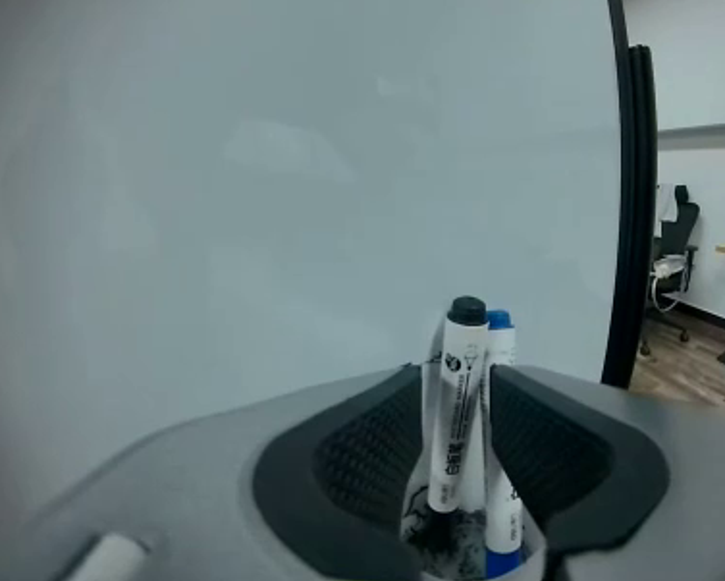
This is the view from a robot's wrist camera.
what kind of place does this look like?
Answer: an office with a wooden floor
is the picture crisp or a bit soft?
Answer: a bit soft and blurry
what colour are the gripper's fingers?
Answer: they're black.
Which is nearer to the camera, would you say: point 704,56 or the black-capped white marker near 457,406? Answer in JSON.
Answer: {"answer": "black-capped white marker near 457,406"}
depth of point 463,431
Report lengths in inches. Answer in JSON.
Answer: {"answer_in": 4.4}
